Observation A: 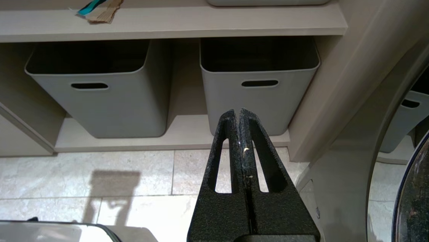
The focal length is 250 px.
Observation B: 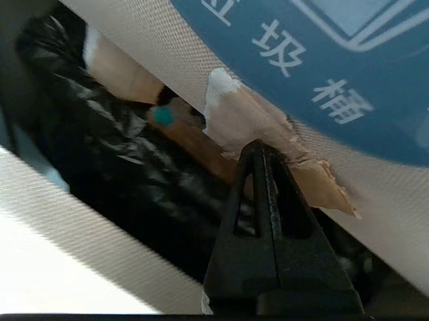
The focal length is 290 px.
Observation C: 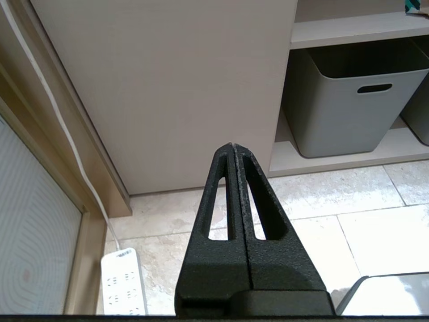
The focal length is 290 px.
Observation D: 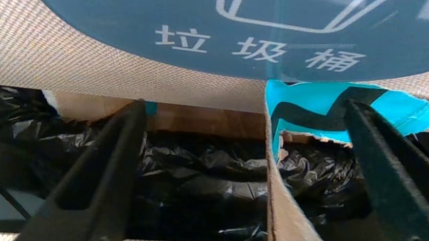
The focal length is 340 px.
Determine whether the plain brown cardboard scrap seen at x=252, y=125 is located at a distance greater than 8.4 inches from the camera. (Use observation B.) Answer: no
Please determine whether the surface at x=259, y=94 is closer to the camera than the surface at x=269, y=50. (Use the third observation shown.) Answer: no
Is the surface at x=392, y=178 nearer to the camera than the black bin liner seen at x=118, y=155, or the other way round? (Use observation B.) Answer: the surface at x=392, y=178
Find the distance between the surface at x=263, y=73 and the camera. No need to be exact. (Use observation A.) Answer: 20 inches
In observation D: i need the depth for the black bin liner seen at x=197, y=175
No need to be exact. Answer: 9 inches
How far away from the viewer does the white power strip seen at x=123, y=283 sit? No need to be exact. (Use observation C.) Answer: 28 inches
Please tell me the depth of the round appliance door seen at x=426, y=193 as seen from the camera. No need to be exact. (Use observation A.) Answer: 11 inches
